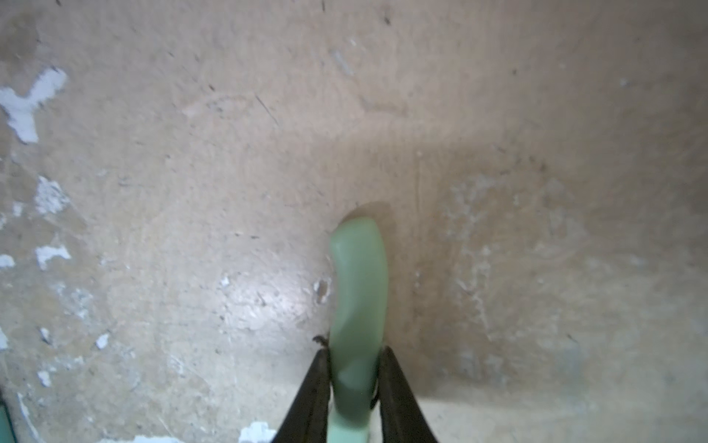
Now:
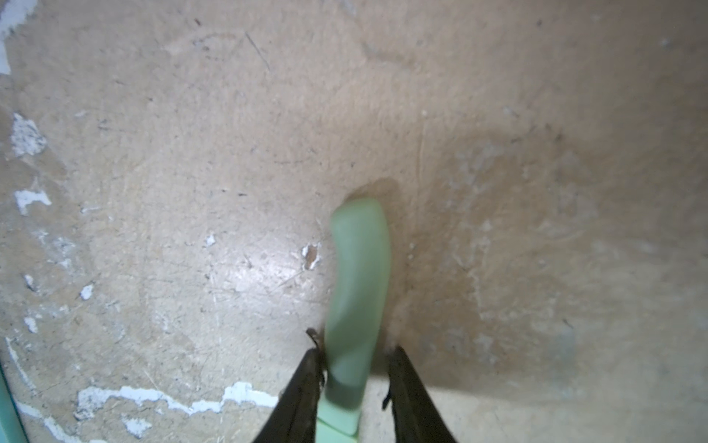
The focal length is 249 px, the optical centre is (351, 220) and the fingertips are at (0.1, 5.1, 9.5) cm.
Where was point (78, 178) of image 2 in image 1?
[98, 232]
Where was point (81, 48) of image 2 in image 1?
[105, 116]
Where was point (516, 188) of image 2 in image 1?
[509, 214]
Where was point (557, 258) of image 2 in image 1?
[555, 277]
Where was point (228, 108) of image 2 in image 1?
[240, 160]
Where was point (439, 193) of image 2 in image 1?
[439, 224]
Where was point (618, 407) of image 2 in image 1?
[631, 418]
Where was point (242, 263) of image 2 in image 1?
[256, 301]
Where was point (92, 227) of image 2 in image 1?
[110, 277]
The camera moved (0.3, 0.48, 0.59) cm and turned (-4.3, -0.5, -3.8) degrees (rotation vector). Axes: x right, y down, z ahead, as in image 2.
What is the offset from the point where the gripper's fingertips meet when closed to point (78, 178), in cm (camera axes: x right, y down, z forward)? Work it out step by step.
Match in image 1: (98, 232)
Lens distortion: small
Without the rotation = (98, 232) rotated by (4.3, 0.5, 3.8) degrees = (102, 197)
Disparity in x = 102 − 78 = 24 px
Pixels from centre = 102 − 351 = -249 px
Depth = (focal length × move right − pixels from centre × move ahead) ÷ disparity = (249 × 0.3 − (-249) × 0.59) ÷ 24 = (74.7 − (-146.91)) ÷ 24 = 221.61 ÷ 24 = 9.2 cm
Right of the camera = (x − centre x) × depth ÷ focal length = (78 − 351) × 9.2 ÷ 249 = -10.1 cm
Down from the camera = (y − centre y) × depth ÷ focal length = (178 − 220) × 9.2 ÷ 249 = -1.6 cm
From the fingertips = (right, down, depth) − fingertips = (-10.1, -1.6, 9.2) − (0.1, 5.1, 9.5) = (-10.2, -6.7, -0.3) cm
Is that point where the fingertips would close? no
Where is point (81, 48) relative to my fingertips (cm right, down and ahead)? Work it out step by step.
Match in image 1: (105, 116)
Lens distortion: small, but non-square pixels can throw off triangulation
Estimated depth ≈ 8.0 cm
Right of the camera ≈ -8.8 cm
Down from the camera ≈ -5.2 cm
From the fingertips = (right, down, depth) − fingertips = (-8.8, -5.2, 8.0) − (0.1, 5.1, 9.5) = (-8.9, -10.3, -1.5) cm
Is that point where the fingertips would close? no
